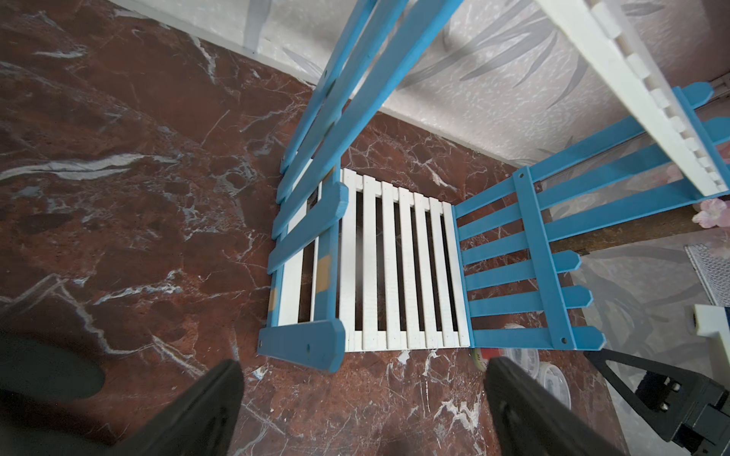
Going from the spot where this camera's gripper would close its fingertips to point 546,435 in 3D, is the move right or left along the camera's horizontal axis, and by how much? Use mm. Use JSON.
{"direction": "right", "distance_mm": 46}

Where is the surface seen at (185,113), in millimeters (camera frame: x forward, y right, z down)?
(277, -192, -115)

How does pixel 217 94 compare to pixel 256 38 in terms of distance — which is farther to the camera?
pixel 256 38

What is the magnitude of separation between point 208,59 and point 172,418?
0.367m

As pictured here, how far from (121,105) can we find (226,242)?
0.519 ft

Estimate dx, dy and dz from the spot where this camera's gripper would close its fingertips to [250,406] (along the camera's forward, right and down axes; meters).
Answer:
(0.132, -0.100, 0.099)

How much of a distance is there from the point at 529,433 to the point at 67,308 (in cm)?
29.2

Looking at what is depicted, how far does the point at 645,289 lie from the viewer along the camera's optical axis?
22.89 inches

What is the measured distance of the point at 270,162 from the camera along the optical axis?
12.27 inches

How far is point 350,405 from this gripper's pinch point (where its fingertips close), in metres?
0.215

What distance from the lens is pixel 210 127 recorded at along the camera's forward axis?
0.939 ft

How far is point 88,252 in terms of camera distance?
205 millimetres

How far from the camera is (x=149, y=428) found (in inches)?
2.46

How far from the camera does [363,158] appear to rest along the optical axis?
1.293 ft

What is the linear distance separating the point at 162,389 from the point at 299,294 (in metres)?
0.124

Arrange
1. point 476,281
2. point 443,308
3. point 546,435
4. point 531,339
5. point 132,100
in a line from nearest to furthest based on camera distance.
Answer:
point 546,435 → point 132,100 → point 531,339 → point 443,308 → point 476,281

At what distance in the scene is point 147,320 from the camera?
0.210 meters

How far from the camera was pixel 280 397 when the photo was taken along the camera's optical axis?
241 mm

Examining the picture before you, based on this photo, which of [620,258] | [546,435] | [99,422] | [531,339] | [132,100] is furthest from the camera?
[620,258]

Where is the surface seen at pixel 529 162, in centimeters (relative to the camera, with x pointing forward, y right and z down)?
(73.5, 47.6, -17.3)

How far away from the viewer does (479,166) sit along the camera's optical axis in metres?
0.572

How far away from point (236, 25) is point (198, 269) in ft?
1.006

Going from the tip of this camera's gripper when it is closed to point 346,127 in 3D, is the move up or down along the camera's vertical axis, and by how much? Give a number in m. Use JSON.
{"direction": "up", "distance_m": 0.104}

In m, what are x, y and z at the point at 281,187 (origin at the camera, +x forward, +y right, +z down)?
(0.281, -0.090, -0.040)

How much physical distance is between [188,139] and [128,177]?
65 mm

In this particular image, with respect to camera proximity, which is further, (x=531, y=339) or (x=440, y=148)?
(x=440, y=148)

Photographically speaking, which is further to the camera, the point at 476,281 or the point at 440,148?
the point at 440,148
